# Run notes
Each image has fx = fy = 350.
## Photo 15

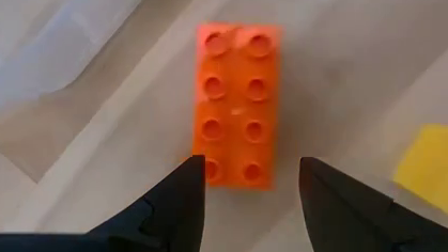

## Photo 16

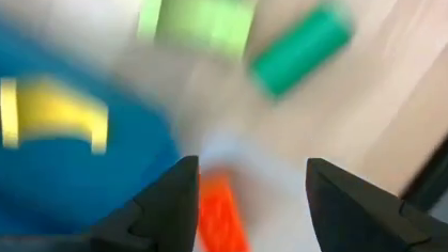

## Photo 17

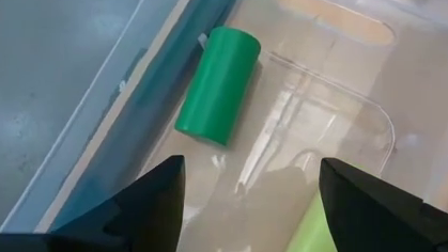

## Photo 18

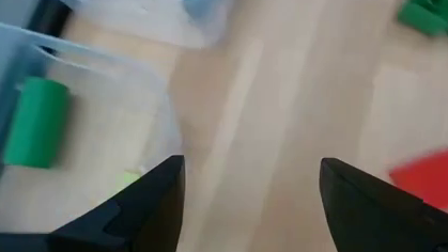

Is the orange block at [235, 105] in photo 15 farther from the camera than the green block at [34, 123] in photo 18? No.
